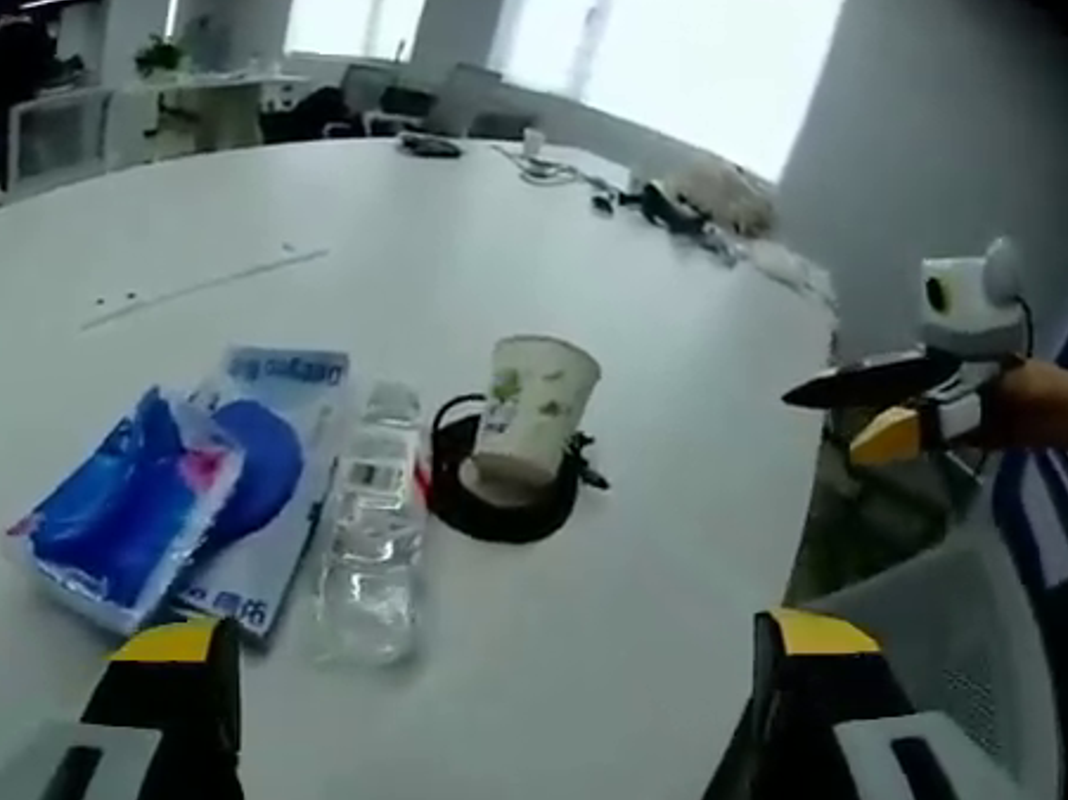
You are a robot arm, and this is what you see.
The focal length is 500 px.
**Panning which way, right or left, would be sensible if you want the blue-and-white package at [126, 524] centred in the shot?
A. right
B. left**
B. left

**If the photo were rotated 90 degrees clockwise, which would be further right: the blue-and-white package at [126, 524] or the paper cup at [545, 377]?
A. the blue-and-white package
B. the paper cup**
B. the paper cup

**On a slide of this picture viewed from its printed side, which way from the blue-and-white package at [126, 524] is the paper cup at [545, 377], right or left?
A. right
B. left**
A. right

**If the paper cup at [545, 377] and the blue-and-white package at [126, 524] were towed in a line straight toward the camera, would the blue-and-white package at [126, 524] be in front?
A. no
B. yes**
B. yes

